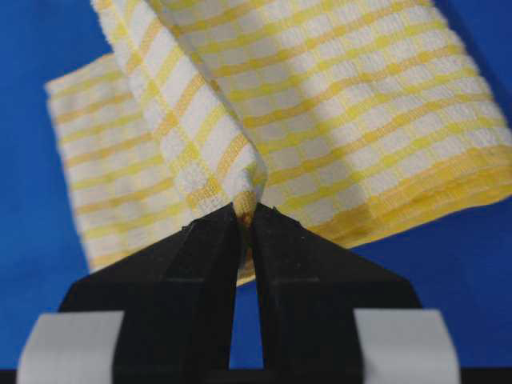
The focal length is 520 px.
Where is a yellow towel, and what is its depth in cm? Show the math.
Position in the image: (346, 114)
Edge pixels: (59, 138), (492, 99)
Span in pixels = √((492 - 59)² + (138 - 99)²) = 435 px
Real span ≈ 20.8 cm
Depth = focal length · real span / span in pixels = 520 · 20.8 / 435 = 24.9 cm
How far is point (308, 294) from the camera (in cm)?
8.2
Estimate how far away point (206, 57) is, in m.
0.256
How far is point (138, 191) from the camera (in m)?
0.248
